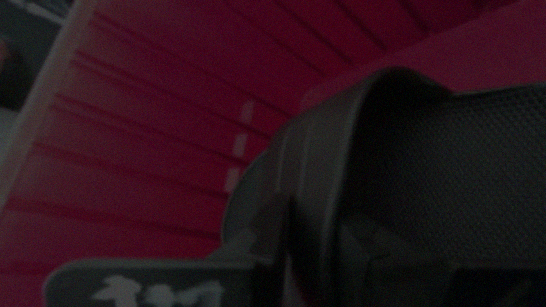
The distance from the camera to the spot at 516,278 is 34 millimetres.
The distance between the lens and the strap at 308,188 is 92 millimetres.
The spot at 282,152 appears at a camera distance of 117 millimetres.
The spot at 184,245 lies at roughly 203 millimetres from the camera.
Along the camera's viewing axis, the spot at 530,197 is 102 millimetres out.
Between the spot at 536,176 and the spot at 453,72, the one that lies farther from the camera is the spot at 453,72.
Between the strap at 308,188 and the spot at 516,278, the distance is 61 millimetres.
